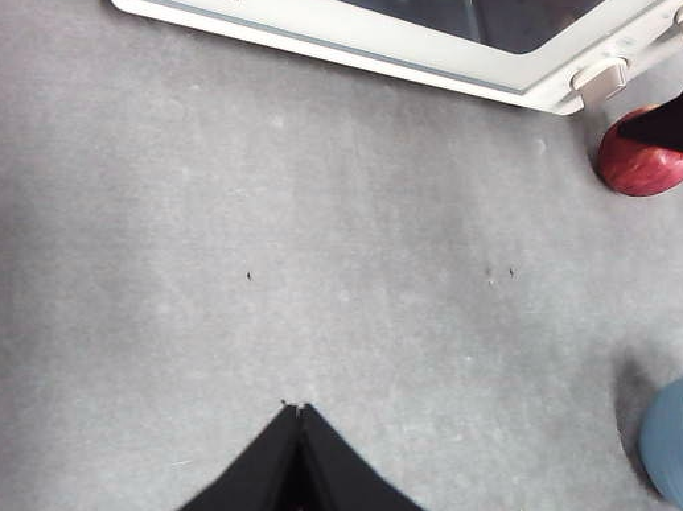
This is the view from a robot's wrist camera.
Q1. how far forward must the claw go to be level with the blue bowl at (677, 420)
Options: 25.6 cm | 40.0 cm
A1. 25.6 cm

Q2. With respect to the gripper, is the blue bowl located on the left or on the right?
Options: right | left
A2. right

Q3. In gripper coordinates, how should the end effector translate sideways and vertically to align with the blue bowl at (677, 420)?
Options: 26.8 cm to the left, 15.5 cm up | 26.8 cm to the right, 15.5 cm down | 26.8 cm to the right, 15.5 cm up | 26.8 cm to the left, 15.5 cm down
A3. 26.8 cm to the right, 15.5 cm down

